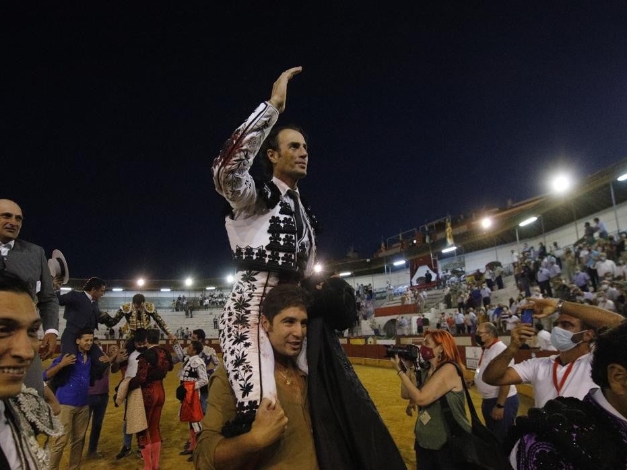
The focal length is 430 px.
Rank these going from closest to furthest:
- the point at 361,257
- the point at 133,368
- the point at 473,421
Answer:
the point at 473,421 → the point at 133,368 → the point at 361,257

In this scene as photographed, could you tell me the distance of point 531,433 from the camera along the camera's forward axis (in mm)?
1871

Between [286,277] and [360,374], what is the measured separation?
57.0 ft

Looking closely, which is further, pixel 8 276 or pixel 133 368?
pixel 133 368

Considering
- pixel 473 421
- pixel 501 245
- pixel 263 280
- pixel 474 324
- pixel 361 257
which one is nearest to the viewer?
pixel 263 280

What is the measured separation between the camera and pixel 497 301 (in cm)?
2460

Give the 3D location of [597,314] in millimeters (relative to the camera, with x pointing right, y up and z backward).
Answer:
(2095, -593, -3396)

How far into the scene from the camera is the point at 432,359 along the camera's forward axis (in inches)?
198

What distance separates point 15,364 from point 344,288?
4.85 feet

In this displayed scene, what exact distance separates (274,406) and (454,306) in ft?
86.9

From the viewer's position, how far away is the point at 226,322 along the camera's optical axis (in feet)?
6.84

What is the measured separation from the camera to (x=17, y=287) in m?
1.51

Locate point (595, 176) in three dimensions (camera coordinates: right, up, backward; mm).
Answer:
(14018, 2913, -22825)

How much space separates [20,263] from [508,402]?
596 cm

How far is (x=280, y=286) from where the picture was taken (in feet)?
6.96

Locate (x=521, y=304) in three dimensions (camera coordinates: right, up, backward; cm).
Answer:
(165, -56, -360)

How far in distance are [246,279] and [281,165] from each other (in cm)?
69

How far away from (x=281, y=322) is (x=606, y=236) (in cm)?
2129

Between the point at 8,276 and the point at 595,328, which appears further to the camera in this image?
the point at 595,328

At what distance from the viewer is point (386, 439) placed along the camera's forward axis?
6.23 feet

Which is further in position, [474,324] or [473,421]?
[474,324]

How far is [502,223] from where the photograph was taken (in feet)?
100

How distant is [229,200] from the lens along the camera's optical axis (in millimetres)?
1990
